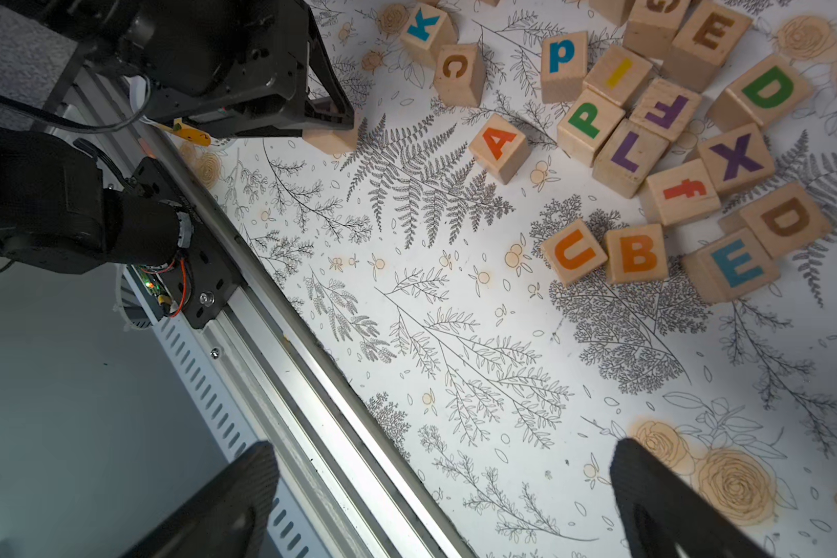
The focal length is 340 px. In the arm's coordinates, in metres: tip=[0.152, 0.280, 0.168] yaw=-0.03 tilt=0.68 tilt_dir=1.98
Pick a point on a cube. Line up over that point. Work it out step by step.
Cube: at (785, 218)
Spot straight below the gripper: (514, 373)
Error right in the image ≈ 0.145 m
Error up in the image ≈ 0.085 m
Image right, in the arm's axes = (cos(yaw), sin(yaw)) = (cos(-0.03), sin(-0.03)) = (1.000, -0.030)
Image up, in the arm's axes = (-sin(yaw), cos(yaw)) = (0.030, 1.000)
Move = error right × image right + error up × image up = 0.145 × (1.000, -0.030) + 0.085 × (0.030, 1.000) = (0.148, 0.081) m
Target = tip + move = (0.152, 0.280) + (0.148, 0.081) = (0.300, 0.361) m
Length of the move = √(0.148² + 0.081²) = 0.169 m
Already lined up (within 0.02 m)? 0.169 ≥ 0.02, so no
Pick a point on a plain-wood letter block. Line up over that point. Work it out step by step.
Plain-wood letter block: at (709, 35)
Spot straight below the gripper: (514, 373)
Error right in the image ≈ 0.119 m
Error up in the image ≈ 0.190 m
Image right, in the arm's axes = (cos(yaw), sin(yaw)) = (cos(-0.03), sin(-0.03)) = (1.000, -0.030)
Image up, in the arm's axes = (-sin(yaw), cos(yaw)) = (0.030, 1.000)
Move = error right × image right + error up × image up = 0.119 × (1.000, -0.030) + 0.190 × (0.030, 1.000) = (0.125, 0.186) m
Target = tip + move = (0.152, 0.280) + (0.125, 0.186) = (0.277, 0.466) m
Length of the move = √(0.125² + 0.186²) = 0.224 m
Already lined up (within 0.02 m)? 0.224 ≥ 0.02, so no
